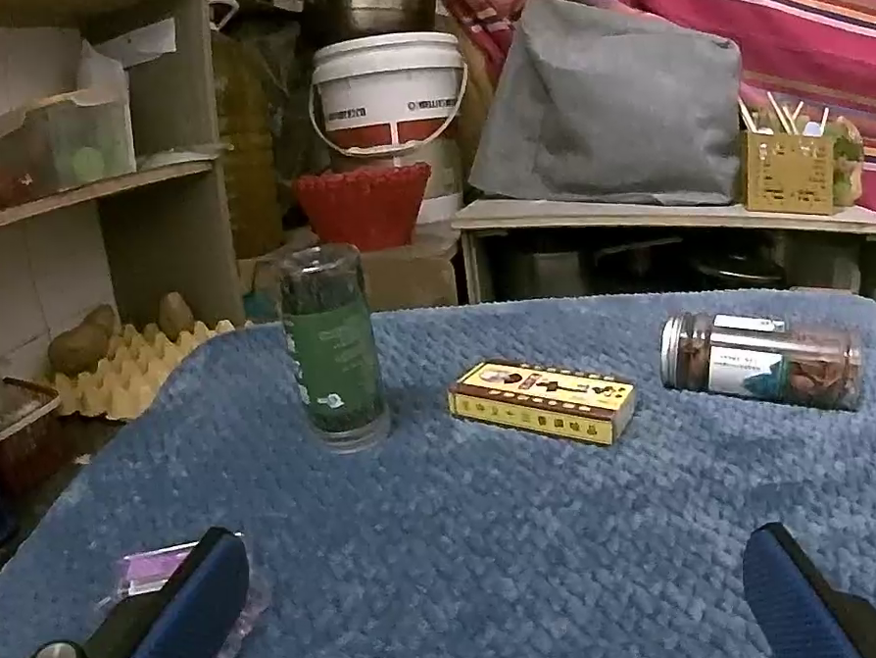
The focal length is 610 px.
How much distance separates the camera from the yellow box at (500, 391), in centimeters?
40.9cm.
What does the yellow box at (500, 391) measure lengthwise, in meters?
0.126m.
